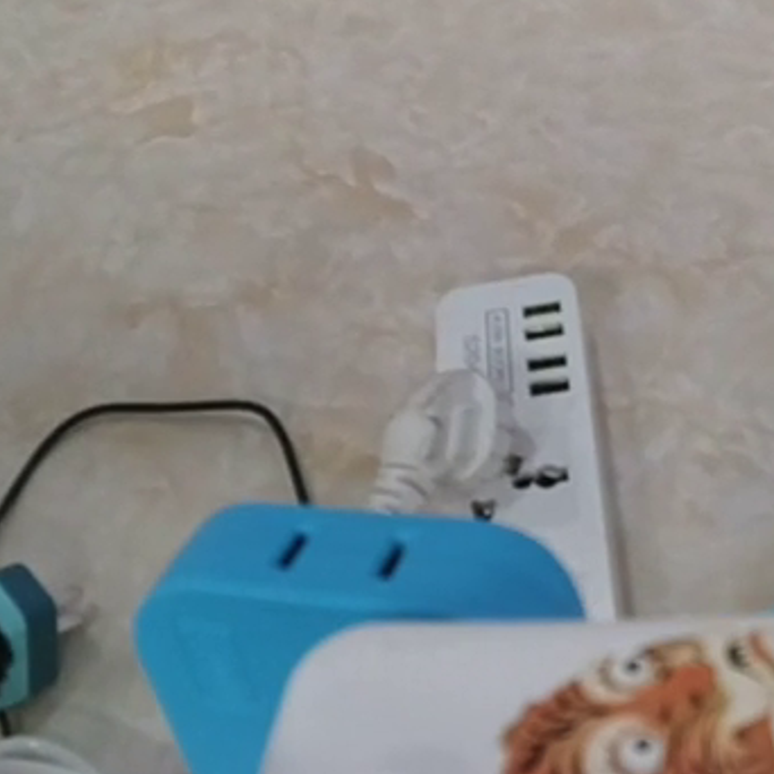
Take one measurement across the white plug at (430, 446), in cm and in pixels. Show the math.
Real size ≈ 3.0 cm
Edges: (398, 414), (472, 488)
Size in pixels = sqrt((472 - 398)^2 + (488 - 414)^2) = 105 px
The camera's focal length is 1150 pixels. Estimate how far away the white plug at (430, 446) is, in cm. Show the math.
Distance = focal length * real size / size in pixels = 1150 * 3.0 / 105 = 32.9 cm
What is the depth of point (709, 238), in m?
0.428
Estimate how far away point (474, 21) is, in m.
0.523
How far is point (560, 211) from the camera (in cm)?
44.7
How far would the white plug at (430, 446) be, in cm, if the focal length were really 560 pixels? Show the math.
Distance = focal length * real size / size in pixels = 560 * 3.0 / 105 = 16.0 cm
